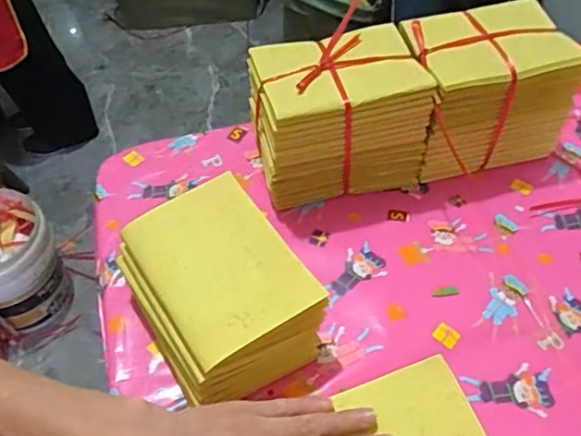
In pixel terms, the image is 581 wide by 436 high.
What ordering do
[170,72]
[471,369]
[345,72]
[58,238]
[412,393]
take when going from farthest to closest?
[170,72] > [58,238] > [345,72] > [471,369] > [412,393]

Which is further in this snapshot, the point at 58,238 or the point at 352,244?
the point at 58,238

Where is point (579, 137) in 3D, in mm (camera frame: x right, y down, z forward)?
(342, -96, 651)

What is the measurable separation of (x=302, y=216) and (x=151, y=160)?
200 millimetres

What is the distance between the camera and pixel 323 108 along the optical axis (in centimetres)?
49.4

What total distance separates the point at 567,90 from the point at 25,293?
1.145m

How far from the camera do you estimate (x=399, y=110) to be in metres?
0.518

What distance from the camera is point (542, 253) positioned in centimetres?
55.6

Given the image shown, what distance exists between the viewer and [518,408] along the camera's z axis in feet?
1.507

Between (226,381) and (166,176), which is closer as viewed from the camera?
(226,381)

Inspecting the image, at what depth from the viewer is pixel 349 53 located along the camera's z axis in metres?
0.542

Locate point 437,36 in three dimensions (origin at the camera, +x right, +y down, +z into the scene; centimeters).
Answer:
(15.5, -19.2, 58.2)

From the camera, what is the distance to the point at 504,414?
1.498ft

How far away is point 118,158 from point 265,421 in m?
0.384

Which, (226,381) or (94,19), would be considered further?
(94,19)

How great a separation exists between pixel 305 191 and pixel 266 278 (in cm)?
16.3

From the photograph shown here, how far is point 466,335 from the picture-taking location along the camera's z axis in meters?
0.499

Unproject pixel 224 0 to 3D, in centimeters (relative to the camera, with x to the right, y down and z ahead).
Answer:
(-24.4, -80.4, 203.2)

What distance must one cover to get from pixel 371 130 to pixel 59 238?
4.050 feet

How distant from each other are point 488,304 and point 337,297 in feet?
0.466

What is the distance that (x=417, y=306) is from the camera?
1.697 feet

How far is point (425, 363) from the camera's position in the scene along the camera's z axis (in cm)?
40.6

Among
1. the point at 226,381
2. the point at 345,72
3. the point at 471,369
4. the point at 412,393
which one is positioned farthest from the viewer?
the point at 345,72
